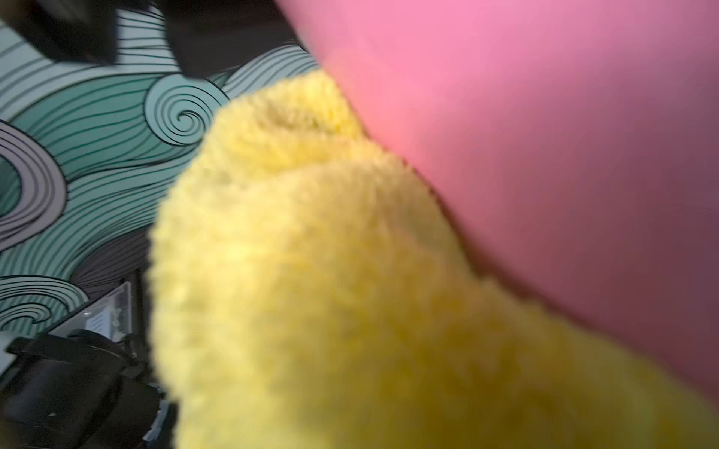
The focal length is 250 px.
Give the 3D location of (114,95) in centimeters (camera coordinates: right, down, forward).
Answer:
(-39.8, -18.7, 39.8)

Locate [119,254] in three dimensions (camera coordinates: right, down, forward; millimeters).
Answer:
(-475, 58, 485)

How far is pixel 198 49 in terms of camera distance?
0.210ft

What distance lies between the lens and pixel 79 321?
44.4cm

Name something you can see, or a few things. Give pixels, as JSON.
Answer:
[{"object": "cloth", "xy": [311, 292]}, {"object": "pink wall", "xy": [544, 155]}]

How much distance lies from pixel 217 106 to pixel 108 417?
1.505 ft

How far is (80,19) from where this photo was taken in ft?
0.188

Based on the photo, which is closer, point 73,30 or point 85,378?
point 73,30

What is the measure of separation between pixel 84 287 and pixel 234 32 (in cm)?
65.9

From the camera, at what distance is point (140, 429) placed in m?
0.270

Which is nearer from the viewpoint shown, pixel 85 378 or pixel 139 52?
pixel 85 378

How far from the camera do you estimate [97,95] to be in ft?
1.269

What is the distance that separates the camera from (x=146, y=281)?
47.4 cm

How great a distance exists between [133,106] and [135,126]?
2.9 cm

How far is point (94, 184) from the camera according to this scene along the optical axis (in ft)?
1.392

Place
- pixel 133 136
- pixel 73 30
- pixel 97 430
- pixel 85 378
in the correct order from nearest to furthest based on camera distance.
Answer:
pixel 73 30
pixel 85 378
pixel 97 430
pixel 133 136

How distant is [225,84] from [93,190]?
0.280 metres

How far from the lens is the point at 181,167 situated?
49.1cm
